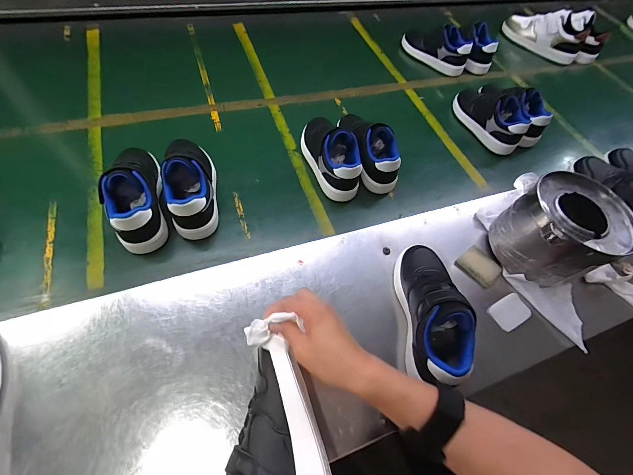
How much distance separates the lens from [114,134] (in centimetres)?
55.6

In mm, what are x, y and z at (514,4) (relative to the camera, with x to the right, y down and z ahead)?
(682, -805, 1022)

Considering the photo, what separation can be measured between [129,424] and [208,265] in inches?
8.33

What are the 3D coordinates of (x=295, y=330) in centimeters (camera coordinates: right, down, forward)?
(-2.2, 9.7, 31.0)

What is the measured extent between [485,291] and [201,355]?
41.0cm

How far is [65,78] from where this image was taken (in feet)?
2.387

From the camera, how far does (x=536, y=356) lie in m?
0.422

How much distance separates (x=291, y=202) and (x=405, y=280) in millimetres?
238

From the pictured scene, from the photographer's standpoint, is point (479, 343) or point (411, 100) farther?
point (411, 100)

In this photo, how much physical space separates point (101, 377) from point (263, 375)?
7.79 inches

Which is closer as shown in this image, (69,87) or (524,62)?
(69,87)

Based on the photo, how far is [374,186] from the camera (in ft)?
1.822

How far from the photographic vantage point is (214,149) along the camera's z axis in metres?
0.562

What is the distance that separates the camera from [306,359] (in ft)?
0.938

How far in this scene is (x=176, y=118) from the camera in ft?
1.958

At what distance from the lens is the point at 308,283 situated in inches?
16.73

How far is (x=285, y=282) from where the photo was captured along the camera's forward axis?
42.2cm

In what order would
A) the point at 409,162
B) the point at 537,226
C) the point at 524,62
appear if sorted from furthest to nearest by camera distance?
the point at 524,62 > the point at 409,162 > the point at 537,226

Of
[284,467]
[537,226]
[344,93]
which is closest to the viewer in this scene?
[284,467]

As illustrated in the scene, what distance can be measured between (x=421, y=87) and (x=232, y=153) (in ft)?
1.627

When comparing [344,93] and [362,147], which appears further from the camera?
[344,93]

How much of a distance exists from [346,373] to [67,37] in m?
0.937

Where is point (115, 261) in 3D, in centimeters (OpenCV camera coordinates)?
(-29.9, 3.6, 44.1)
